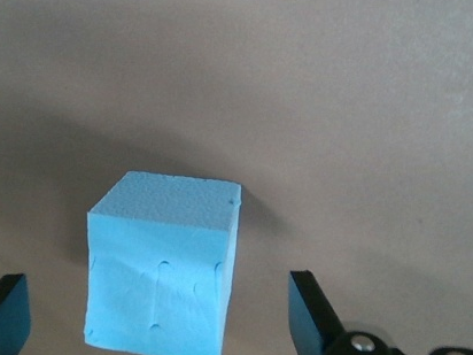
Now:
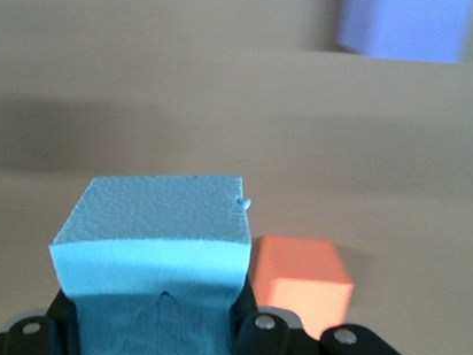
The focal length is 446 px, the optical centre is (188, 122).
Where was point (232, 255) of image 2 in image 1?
moved
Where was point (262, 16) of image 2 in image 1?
out of view
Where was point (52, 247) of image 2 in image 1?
moved
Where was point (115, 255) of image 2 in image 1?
moved
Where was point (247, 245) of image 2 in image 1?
moved
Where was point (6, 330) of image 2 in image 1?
on the gripper
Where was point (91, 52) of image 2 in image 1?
[464, 237]
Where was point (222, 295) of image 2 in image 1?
moved
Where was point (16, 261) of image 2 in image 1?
out of view
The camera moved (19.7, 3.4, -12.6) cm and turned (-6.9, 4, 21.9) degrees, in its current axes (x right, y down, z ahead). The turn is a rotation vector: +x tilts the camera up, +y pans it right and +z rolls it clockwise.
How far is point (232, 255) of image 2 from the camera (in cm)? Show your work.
In image 1: it moved, so can't triangulate
Depth by eye ~ 12.7 cm
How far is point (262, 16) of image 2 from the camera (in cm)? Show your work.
In image 1: out of view, so can't triangulate
Depth by eye ~ 33.3 cm
